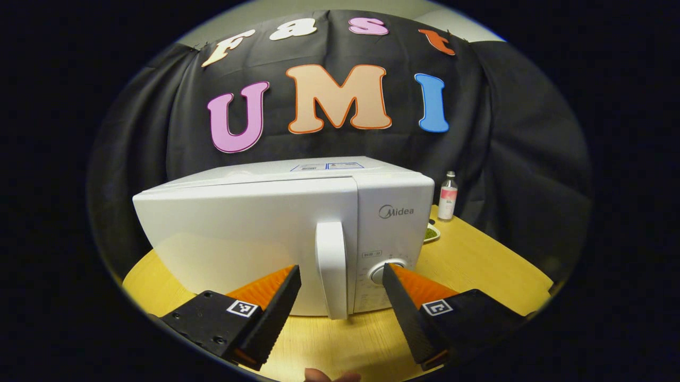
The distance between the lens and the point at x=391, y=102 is 0.494 meters.
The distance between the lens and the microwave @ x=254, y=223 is 0.126 meters.
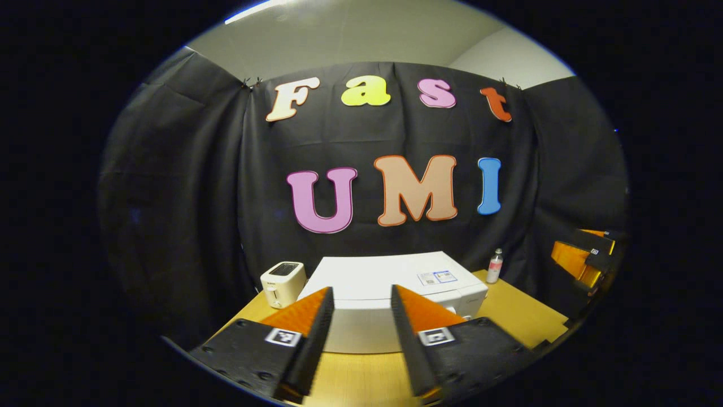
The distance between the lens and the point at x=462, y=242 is 0.678 meters.
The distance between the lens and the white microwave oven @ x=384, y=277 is 0.370 meters.
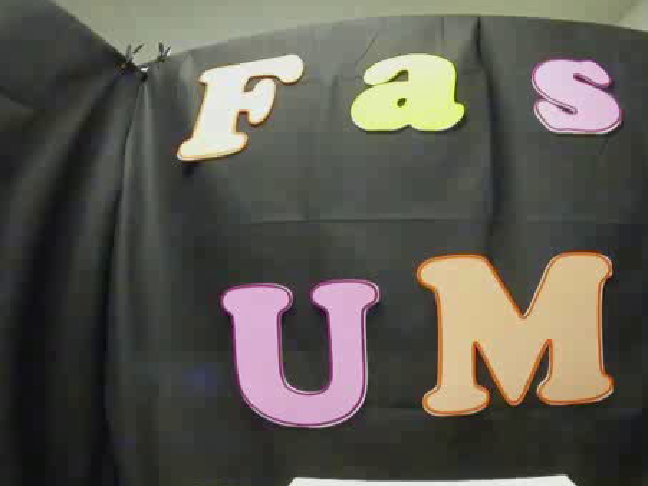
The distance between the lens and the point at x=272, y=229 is 0.841 meters.
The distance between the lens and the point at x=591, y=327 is 0.662 meters.
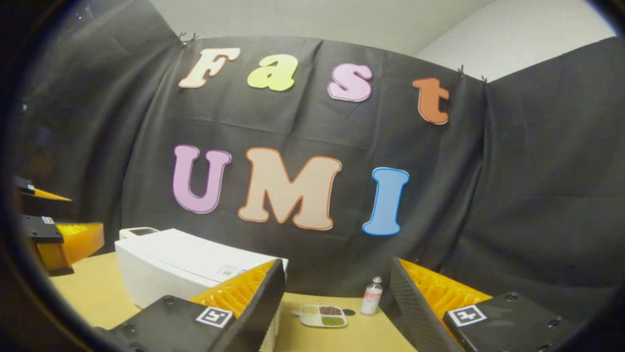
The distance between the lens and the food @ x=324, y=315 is 0.625 meters.
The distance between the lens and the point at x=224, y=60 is 0.906 meters.
